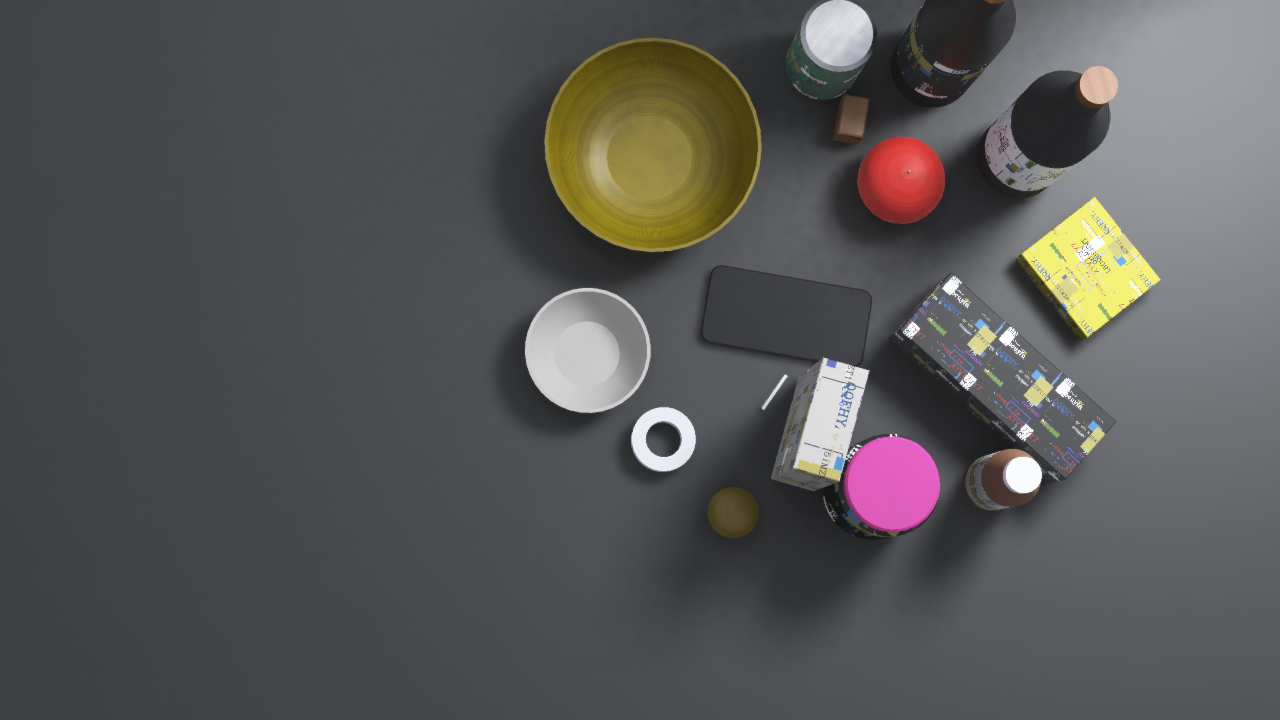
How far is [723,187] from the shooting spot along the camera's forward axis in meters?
2.078

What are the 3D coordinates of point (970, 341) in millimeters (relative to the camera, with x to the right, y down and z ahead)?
(287, -16, 2027)

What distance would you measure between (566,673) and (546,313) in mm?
317

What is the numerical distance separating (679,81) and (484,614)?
50.5cm

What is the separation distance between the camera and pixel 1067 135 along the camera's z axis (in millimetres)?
1897

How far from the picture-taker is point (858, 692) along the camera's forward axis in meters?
2.060

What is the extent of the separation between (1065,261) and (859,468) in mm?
294

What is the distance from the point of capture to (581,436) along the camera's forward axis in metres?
2.071

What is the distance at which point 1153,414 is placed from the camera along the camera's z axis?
2.098 m

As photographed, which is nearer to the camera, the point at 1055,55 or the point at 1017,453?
the point at 1017,453

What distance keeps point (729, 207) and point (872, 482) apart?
0.932 ft

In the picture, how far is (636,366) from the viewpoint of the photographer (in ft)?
6.757

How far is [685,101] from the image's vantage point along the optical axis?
2095 mm

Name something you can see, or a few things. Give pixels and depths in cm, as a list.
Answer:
- bottle (1046, 131): 190.5 cm
- block (851, 119): 207.7 cm

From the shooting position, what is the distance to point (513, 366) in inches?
81.67

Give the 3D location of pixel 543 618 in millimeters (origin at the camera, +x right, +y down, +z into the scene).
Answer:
(-85, 228, 2053)
